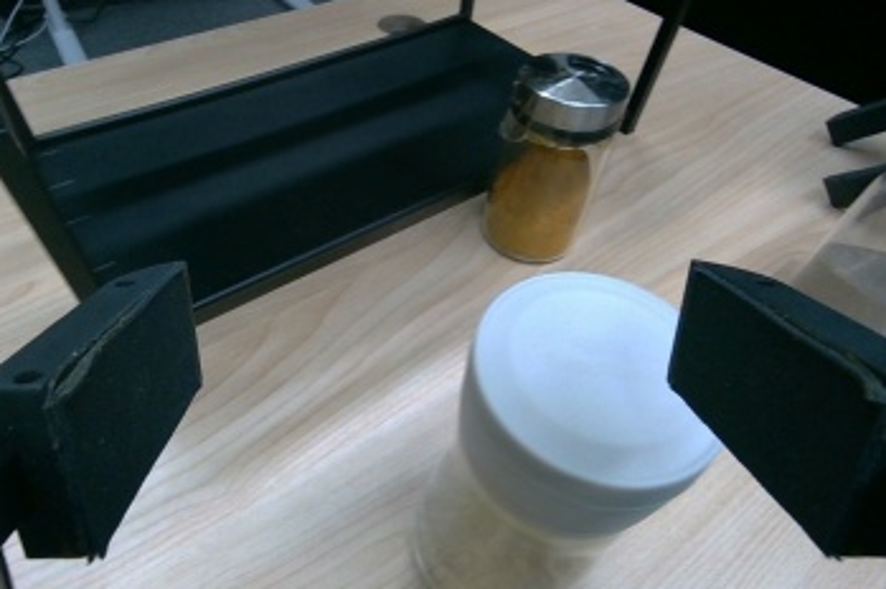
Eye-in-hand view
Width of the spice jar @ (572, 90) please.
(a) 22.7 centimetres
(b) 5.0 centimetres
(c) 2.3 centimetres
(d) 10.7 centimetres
(b) 5.0 centimetres
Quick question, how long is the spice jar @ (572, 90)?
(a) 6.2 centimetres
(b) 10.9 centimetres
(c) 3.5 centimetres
(b) 10.9 centimetres
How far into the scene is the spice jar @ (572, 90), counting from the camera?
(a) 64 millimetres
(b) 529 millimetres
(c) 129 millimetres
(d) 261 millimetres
(d) 261 millimetres
